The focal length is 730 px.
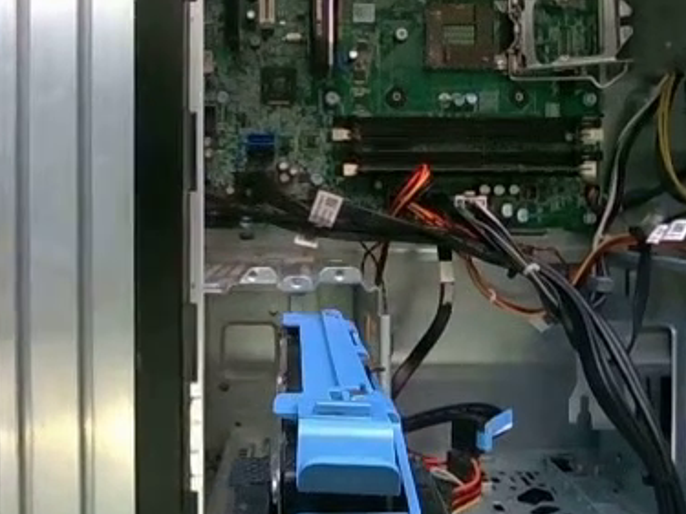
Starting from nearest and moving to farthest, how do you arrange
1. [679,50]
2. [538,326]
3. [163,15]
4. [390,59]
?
[163,15]
[679,50]
[390,59]
[538,326]

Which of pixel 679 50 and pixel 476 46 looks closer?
pixel 679 50

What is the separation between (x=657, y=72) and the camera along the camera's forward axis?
430 mm

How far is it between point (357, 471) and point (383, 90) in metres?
0.346

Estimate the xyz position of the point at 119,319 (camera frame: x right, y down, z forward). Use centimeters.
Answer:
(-14.0, 3.9, 44.9)

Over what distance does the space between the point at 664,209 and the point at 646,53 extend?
10.4 centimetres

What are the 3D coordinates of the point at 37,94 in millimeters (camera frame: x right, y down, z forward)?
(-192, -102, 436)

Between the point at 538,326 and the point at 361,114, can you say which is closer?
the point at 361,114

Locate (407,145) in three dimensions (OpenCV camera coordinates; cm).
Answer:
(3.8, -6.7, 43.4)

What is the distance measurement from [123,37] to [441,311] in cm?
25.6

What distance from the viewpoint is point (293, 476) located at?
13.1 centimetres

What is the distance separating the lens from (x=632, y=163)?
46.0 cm

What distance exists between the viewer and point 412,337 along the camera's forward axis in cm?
46.8

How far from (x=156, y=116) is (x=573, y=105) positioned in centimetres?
27.6

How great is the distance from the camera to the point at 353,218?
37.2 cm

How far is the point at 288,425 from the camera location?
0.484 feet

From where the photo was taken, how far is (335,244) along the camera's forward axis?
0.432 meters

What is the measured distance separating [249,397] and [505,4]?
0.289 m

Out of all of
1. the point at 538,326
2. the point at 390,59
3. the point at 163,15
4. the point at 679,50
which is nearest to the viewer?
the point at 163,15

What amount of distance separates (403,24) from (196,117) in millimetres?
200

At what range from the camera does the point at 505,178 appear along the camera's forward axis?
0.444m

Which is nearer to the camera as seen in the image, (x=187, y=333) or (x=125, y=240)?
(x=187, y=333)

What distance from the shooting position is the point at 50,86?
0.437m
